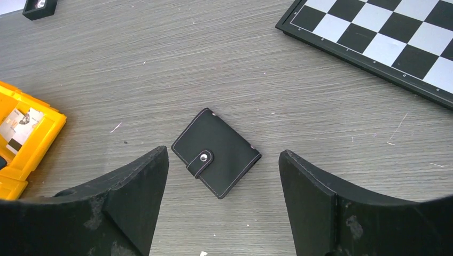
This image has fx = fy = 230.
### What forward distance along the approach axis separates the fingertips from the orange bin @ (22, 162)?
10.5 cm.

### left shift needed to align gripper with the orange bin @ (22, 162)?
Yes.

